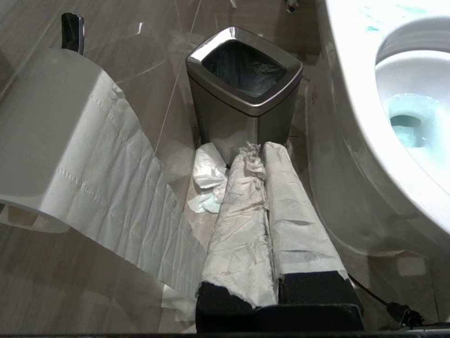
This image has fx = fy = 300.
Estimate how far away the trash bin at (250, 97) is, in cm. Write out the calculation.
Actual size ≈ 28.7 cm
Endpoints: (236, 27), (260, 143)
Size in pixels = √((260 - 236)² + (143 - 27)²) = 118 px
Distance = focal length × actual size / size in pixels = 300 × 28.7 / 118 = 73.0 cm
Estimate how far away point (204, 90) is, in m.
0.683
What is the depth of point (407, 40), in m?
0.539
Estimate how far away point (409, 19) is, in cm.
51.0
